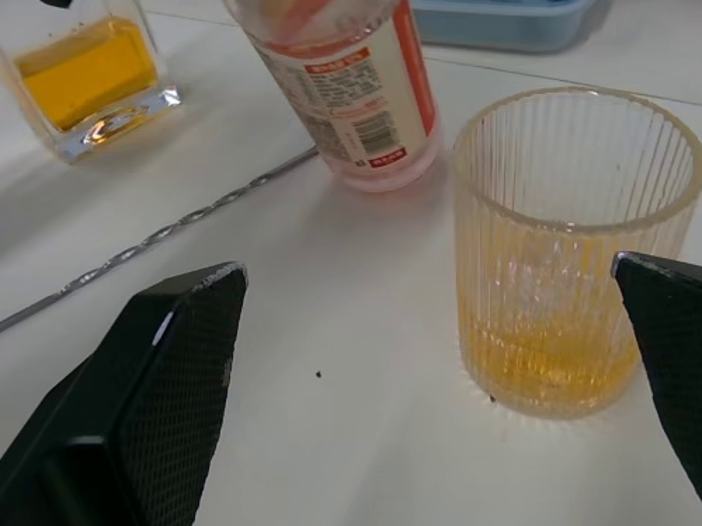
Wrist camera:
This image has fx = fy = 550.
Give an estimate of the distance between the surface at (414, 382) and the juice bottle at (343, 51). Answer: About 127 mm.
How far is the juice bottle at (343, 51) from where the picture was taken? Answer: About 195 mm.
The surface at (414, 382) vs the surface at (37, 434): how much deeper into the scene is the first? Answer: About 155 mm.
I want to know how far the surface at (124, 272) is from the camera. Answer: About 279 mm.
